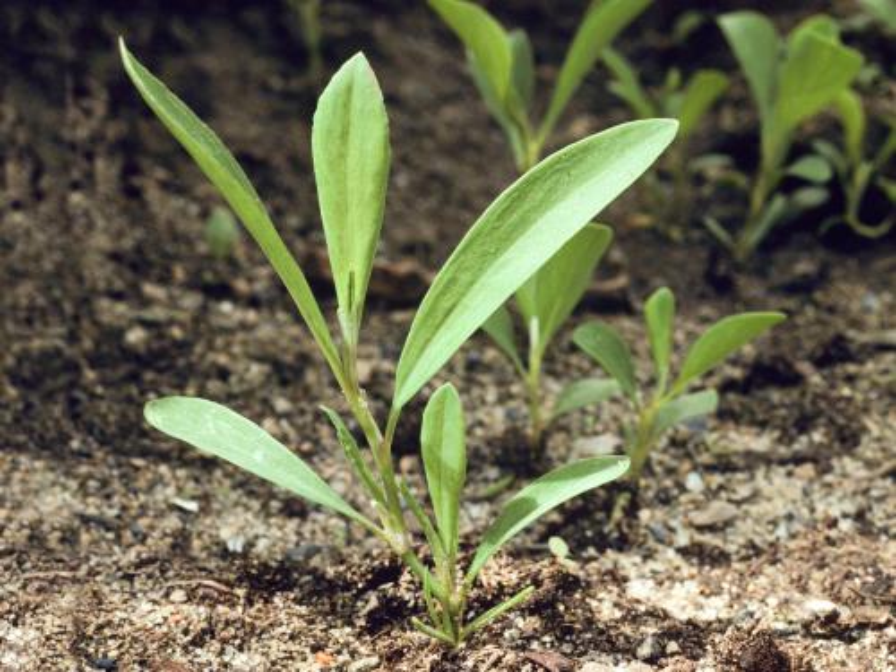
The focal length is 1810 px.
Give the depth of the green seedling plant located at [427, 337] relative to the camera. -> Depth: 22.6cm.
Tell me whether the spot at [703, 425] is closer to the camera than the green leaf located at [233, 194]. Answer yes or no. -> no
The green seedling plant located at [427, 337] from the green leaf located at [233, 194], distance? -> Just about 3.2cm.
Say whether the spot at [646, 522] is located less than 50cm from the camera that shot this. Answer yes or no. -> yes
